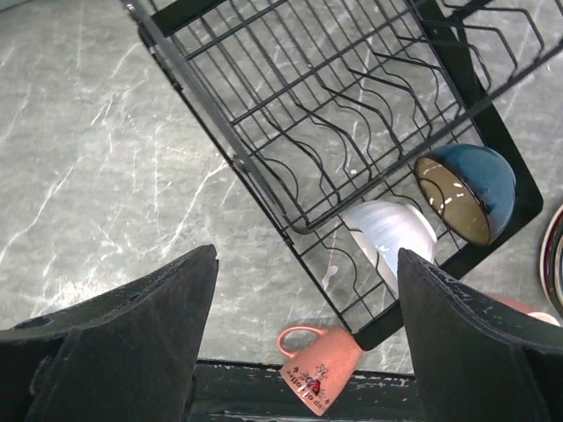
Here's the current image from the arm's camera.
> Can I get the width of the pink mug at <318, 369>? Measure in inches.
Looks like 3.8in.
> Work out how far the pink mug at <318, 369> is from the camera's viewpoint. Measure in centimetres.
Roughly 43.0cm from the viewpoint.
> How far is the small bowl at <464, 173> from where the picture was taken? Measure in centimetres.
Estimated at 37.5cm.
